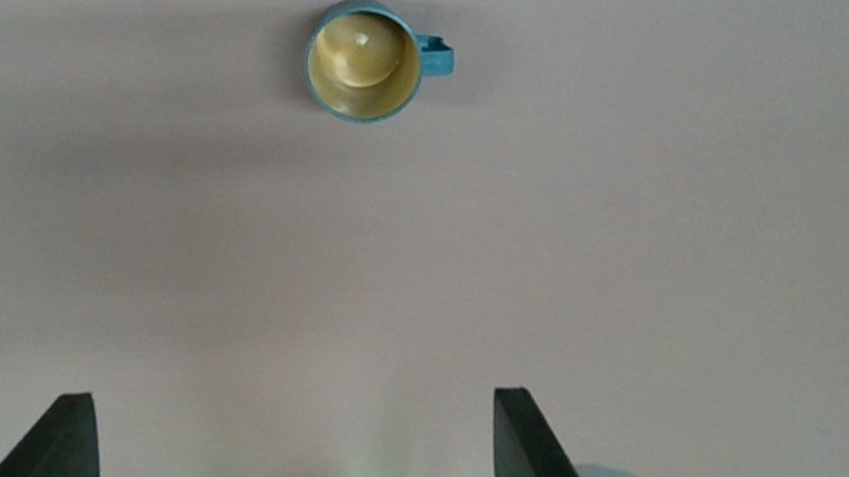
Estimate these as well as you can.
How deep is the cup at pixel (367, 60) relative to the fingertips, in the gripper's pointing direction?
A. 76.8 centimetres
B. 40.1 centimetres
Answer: B. 40.1 centimetres
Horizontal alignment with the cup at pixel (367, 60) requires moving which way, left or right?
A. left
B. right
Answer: B. right
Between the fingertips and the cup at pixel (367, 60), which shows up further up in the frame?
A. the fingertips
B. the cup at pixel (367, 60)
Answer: B. the cup at pixel (367, 60)
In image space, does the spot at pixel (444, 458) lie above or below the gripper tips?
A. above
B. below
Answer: B. below
